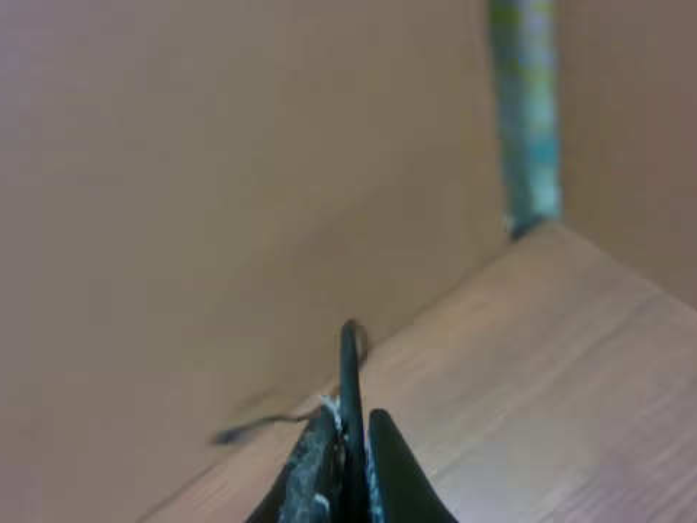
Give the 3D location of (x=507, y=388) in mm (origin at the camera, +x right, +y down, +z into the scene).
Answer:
(176, 140, 513)

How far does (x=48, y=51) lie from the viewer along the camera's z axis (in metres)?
0.281

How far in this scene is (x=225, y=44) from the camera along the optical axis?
12.83 inches

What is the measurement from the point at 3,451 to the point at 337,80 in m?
0.435

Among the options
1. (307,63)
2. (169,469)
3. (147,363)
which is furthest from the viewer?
(169,469)

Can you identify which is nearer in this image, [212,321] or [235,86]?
[235,86]

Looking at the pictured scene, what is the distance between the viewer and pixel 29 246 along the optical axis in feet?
1.112

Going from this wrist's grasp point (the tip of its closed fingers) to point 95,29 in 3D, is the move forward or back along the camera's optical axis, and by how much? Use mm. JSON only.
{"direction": "forward", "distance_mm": 190}

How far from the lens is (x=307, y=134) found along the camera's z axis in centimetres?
39.7

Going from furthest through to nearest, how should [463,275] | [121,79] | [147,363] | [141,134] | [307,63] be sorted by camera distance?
[463,275] > [147,363] > [307,63] > [141,134] > [121,79]

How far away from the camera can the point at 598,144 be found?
0.479 metres

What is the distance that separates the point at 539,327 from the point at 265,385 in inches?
12.85

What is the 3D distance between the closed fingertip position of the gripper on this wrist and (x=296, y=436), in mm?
510

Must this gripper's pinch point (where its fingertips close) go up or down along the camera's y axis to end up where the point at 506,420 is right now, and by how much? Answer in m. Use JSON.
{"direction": "down", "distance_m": 0.134}

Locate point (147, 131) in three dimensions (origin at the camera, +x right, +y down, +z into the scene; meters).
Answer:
(-0.141, -0.091, 0.333)

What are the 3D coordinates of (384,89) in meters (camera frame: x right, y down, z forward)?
(0.032, -0.150, 0.410)

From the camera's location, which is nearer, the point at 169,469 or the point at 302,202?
the point at 302,202

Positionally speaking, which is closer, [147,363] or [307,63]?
[307,63]

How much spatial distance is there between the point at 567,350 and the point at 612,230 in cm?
15.5

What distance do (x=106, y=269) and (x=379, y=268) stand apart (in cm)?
27.7

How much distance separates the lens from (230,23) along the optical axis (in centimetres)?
32.0

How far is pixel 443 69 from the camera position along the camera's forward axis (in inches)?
16.83

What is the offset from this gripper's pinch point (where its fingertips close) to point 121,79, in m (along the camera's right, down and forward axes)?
(-0.150, -0.152, 0.212)

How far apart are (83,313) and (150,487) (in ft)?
0.884

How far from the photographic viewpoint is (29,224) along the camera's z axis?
0.331 meters

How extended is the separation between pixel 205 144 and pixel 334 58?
12.1 centimetres

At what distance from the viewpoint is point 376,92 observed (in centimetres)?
40.7
